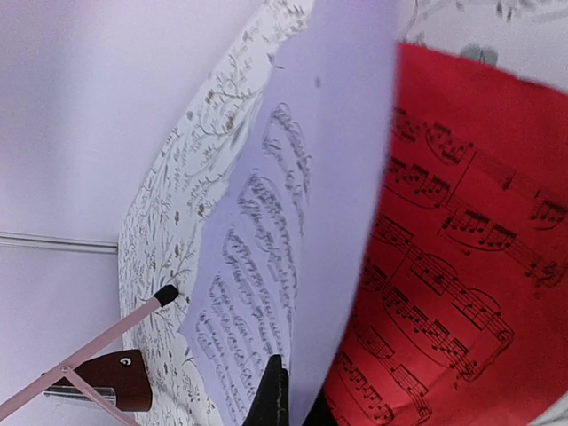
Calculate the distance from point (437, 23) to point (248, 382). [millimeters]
247 mm.
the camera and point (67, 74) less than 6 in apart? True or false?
False.
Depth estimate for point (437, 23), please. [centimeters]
11.2 cm.
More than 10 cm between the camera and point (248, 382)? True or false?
True.
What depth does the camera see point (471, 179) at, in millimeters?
100 mm.
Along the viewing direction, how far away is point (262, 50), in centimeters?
23.4 cm.
